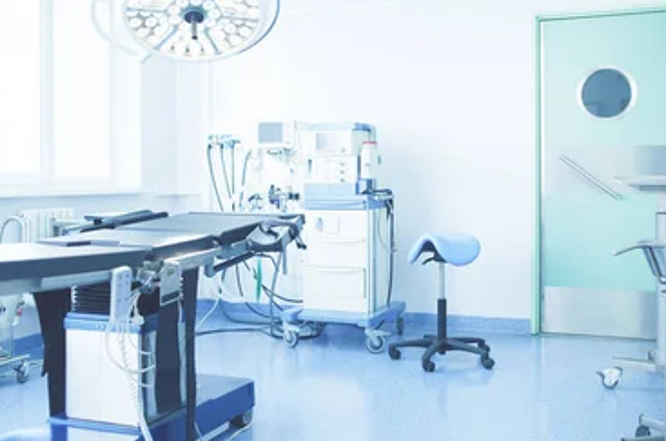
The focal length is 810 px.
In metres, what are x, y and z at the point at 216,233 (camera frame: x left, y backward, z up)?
(0.40, -2.75, -0.04)

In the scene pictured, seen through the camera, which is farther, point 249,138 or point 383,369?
point 249,138

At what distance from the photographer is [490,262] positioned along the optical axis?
18.0 feet

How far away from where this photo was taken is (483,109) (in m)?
5.48

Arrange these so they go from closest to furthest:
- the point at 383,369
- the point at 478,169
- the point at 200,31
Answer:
the point at 200,31 < the point at 383,369 < the point at 478,169

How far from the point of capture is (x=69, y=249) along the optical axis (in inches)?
87.9

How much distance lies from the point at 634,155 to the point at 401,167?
1.48 metres

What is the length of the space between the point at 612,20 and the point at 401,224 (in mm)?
1861

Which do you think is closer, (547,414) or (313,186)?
(547,414)

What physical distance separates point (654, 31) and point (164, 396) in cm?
388

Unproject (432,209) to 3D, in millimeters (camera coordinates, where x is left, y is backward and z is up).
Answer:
(-681, -5608, 74)

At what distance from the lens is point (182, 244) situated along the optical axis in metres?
2.53

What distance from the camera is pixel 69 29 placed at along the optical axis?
553cm

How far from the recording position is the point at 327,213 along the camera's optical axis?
16.2ft

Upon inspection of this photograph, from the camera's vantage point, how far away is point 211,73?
6.14 meters

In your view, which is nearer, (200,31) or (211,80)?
(200,31)

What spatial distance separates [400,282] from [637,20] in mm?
2255

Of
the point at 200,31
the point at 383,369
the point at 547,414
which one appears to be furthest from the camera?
the point at 383,369

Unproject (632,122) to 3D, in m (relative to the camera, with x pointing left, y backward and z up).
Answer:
(-1.86, -5.18, 0.61)

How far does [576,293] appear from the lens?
5354mm

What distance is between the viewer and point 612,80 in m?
5.21

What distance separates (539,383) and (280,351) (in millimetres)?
1565

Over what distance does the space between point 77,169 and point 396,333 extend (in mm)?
2472
